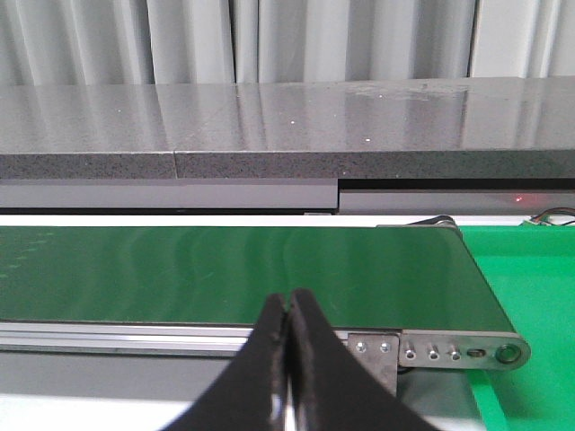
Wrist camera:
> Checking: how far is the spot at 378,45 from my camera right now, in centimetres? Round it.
Estimated at 116 cm.
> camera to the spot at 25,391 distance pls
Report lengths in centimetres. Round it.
35 cm or so.
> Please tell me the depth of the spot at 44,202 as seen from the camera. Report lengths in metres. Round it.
It's about 0.66 m away.
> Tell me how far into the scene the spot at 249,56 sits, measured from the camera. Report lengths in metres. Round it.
Looks like 1.15 m.
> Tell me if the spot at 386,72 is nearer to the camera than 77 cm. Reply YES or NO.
NO.
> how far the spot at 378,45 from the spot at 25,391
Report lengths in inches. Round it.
I'd say 43 in.
